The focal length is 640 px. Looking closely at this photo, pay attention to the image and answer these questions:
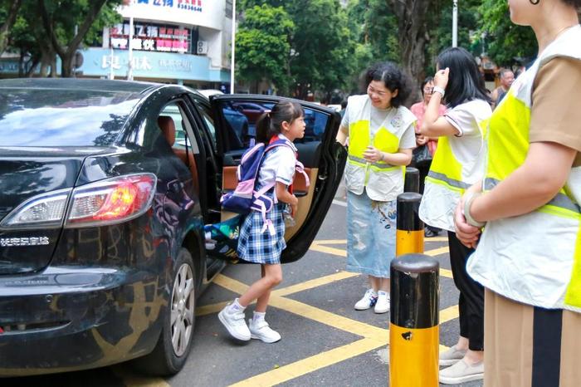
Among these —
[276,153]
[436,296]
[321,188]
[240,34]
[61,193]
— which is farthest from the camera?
[240,34]

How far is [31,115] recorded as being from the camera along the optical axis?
3.38 m

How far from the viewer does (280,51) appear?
40969 mm

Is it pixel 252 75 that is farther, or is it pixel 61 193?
pixel 252 75

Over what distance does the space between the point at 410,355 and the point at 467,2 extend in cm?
1670

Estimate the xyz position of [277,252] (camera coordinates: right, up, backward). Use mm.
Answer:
(-80, -363, -3973)

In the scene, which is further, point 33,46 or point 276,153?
point 33,46

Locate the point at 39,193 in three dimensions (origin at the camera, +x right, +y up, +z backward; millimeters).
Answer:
(-1106, 2, -2818)

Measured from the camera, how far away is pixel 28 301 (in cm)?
272

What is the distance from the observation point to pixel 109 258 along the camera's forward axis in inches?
113

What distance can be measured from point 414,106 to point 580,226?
6.12 metres

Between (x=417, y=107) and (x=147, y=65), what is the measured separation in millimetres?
37067

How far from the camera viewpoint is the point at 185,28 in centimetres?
4450

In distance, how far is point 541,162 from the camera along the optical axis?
1.54 m

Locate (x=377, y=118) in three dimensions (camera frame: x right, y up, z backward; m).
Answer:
(0.60, 0.52, -4.44)

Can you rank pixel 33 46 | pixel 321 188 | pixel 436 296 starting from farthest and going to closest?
pixel 33 46 > pixel 321 188 > pixel 436 296

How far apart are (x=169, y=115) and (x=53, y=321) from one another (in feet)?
7.73

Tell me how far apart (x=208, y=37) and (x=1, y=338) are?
45.4 meters

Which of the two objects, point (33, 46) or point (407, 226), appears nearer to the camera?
point (407, 226)

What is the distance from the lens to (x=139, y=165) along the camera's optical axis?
10.3ft

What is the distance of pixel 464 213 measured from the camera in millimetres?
1841

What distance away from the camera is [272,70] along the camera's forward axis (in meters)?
41.3

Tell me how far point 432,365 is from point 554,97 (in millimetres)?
1211
